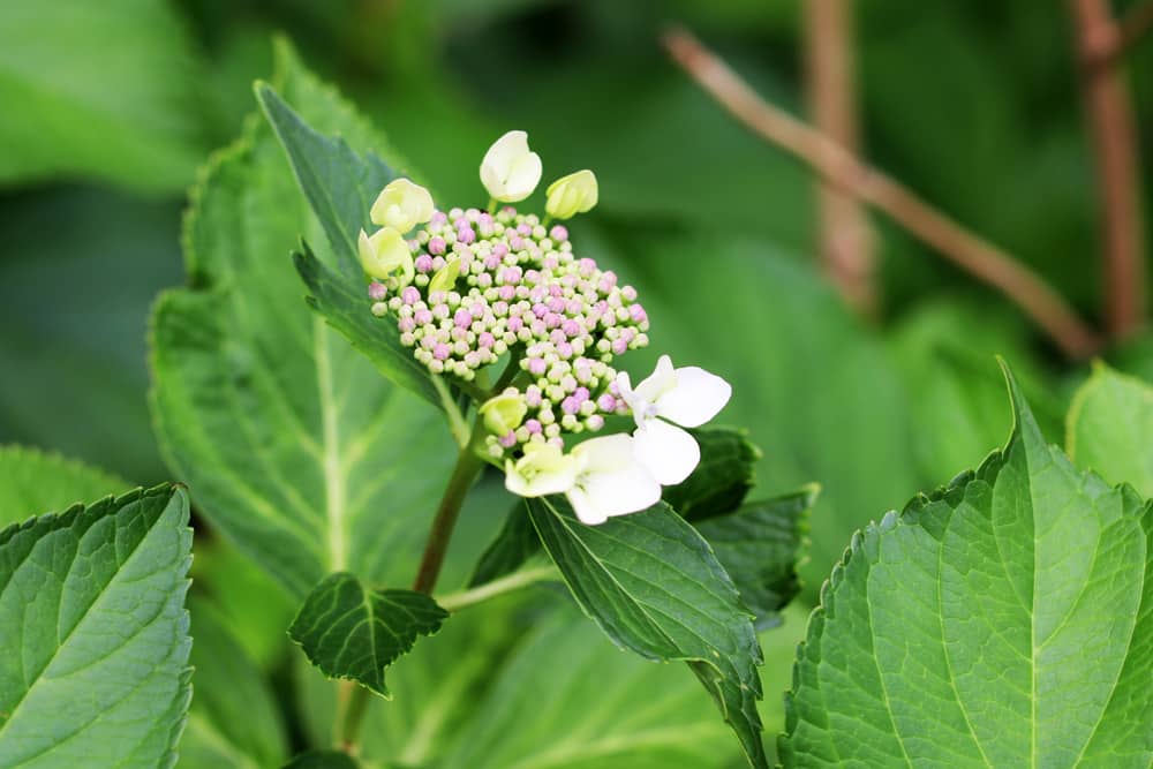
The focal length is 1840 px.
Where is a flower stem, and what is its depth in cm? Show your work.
Position in the image: (424, 572)
Edges: (339, 747), (482, 422)
Size in pixels = √((482 - 339)² + (747 - 422)²) = 355 px
True size ≈ 7.4 cm
Depth = focal length × true size / size in pixels = 1840 × 7.4 / 355 = 38.4 cm
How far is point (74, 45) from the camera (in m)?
0.58
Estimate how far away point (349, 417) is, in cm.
44.9
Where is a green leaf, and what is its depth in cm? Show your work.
Position in the image: (285, 383)
Edges: (280, 51), (336, 567)
Size in pixels = √((336 - 280)² + (567 - 51)²) = 519 px
True size ≈ 12.6 cm
Depth = focal length × true size / size in pixels = 1840 × 12.6 / 519 = 44.7 cm
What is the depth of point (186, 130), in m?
0.59
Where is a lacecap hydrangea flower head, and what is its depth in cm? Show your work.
Position in the image: (536, 336)
Edges: (405, 180), (657, 498)
Size in pixels = √((657 - 405)² + (498 - 180)²) = 406 px
True size ≈ 8.0 cm
Depth = focal length × true size / size in pixels = 1840 × 8.0 / 406 = 36.3 cm
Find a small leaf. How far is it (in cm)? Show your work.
Position in the image: (341, 224)
Edges: (265, 83), (438, 406)
Size in pixels = √((438 - 265)² + (406 - 83)²) = 366 px
True size ≈ 7.5 cm
Depth = focal length × true size / size in pixels = 1840 × 7.5 / 366 = 37.7 cm
